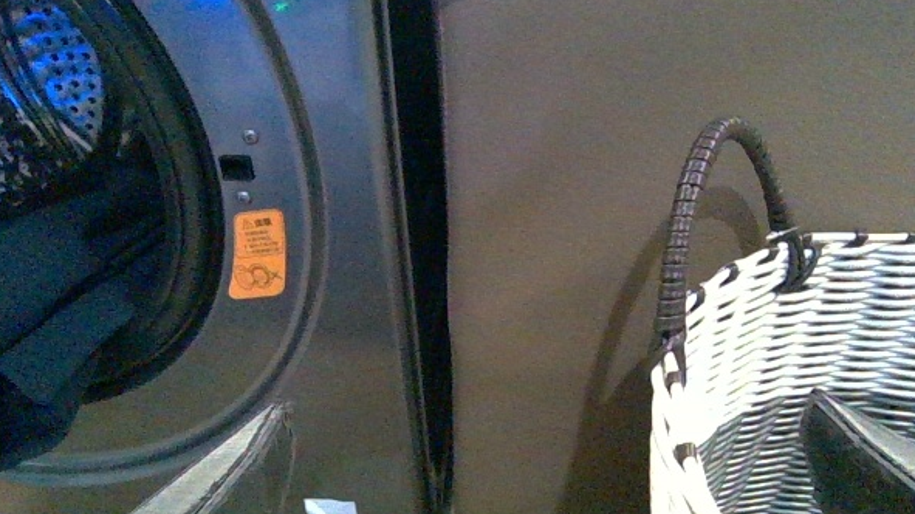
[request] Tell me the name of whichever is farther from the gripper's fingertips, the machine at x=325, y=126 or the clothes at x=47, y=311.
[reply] the clothes
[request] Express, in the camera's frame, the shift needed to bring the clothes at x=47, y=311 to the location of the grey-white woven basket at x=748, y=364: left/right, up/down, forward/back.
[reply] 40.1 centimetres to the right, 2.4 centimetres down, 4.9 centimetres back
